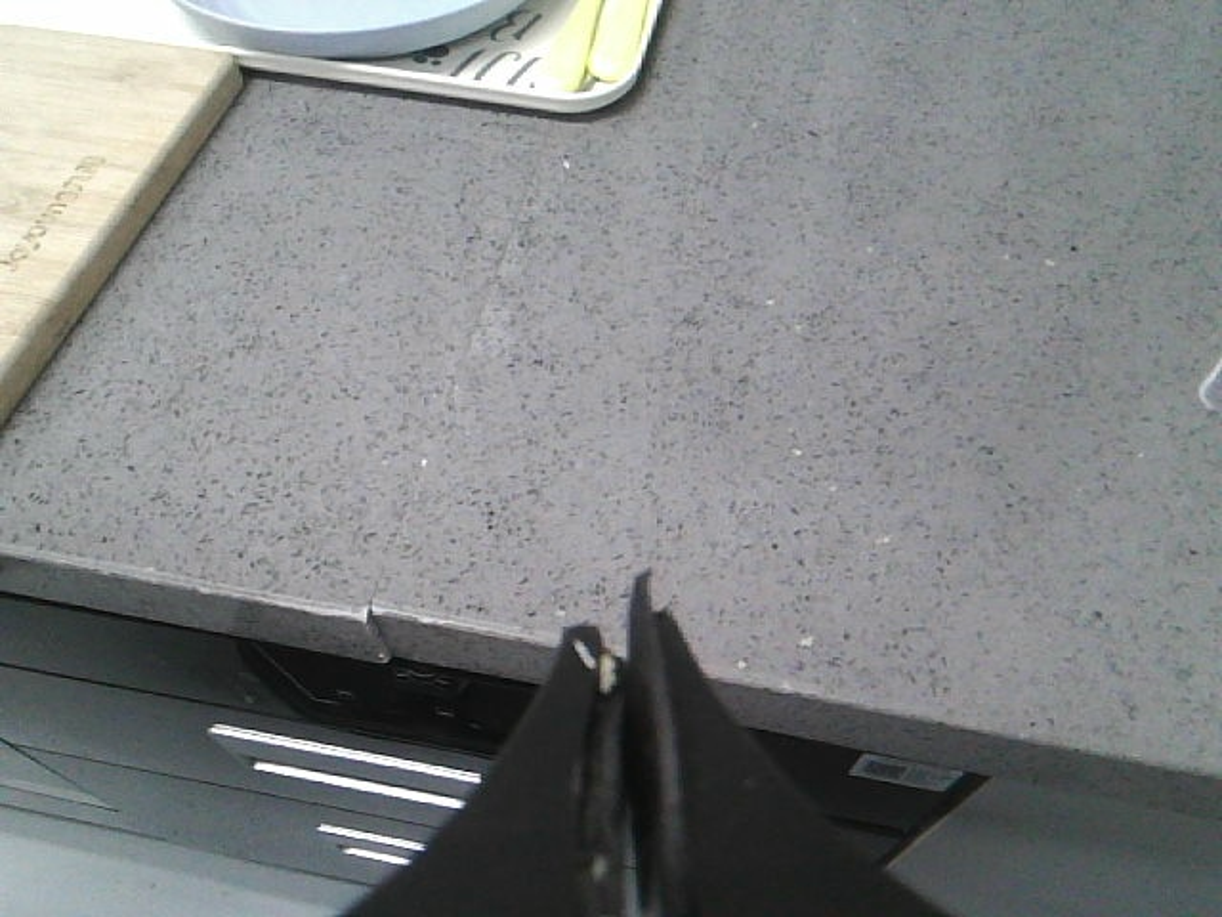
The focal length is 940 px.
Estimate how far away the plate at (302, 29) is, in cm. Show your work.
Real size ≈ 13.3 cm
Edge pixels: (201, 29), (478, 29)
Size in pixels = 478 - 201 = 277 px
Depth = focal length · real size / size in pixels = 940 · 13.3 / 277 = 45.1 cm
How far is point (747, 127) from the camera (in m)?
0.442
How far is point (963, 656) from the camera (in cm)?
29.3
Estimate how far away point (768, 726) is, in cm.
30.5
